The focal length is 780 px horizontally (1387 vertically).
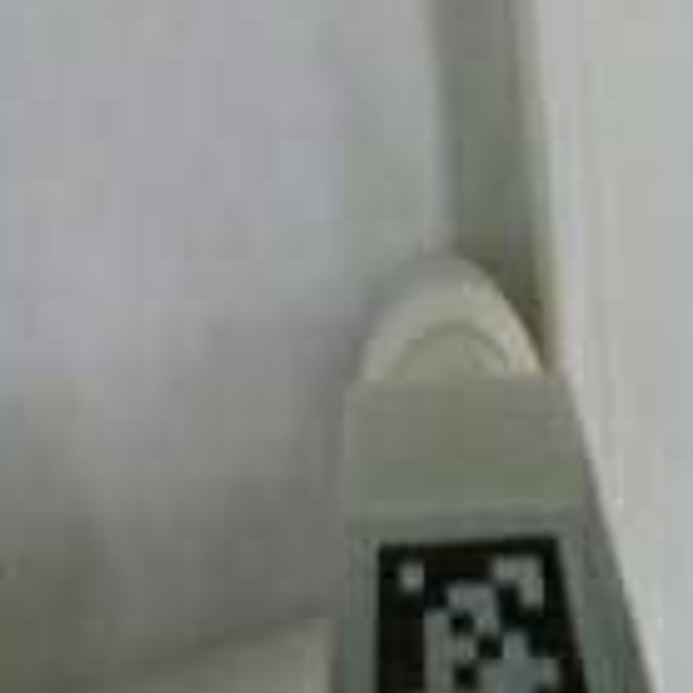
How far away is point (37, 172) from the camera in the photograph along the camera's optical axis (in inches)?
5.92

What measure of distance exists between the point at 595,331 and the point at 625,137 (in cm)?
1.8

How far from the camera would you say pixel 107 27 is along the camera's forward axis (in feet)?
0.483

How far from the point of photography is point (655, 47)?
118 millimetres

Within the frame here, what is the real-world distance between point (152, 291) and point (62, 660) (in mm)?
45

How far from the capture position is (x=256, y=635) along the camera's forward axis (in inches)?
6.10

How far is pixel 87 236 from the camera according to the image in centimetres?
15.1

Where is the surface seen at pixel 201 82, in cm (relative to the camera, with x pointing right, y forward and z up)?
(-2.6, 14.7, 2.7)

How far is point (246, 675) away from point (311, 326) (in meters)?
0.038

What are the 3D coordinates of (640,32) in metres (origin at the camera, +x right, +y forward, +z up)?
(0.045, 0.118, 0.027)

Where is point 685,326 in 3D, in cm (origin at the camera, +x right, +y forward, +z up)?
(5.4, 12.2, 0.2)

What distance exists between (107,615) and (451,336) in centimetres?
7.6

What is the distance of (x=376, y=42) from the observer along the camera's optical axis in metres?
0.145

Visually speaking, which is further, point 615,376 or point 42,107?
point 42,107

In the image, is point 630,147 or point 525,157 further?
point 525,157

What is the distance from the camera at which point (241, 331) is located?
0.498 feet

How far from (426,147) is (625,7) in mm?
41

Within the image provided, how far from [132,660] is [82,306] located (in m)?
0.040

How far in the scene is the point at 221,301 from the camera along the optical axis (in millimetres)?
151

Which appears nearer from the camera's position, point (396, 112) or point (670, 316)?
point (670, 316)

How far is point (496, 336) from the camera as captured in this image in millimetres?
128
